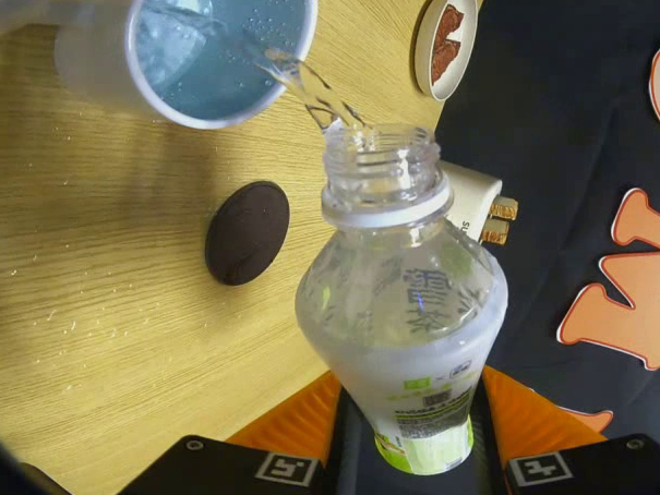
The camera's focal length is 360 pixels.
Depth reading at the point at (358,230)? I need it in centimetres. Approx. 8.0 cm
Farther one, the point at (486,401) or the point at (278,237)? The point at (278,237)
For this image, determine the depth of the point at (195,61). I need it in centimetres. Approx. 15.6 cm
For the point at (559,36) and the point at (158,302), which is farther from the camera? The point at (559,36)
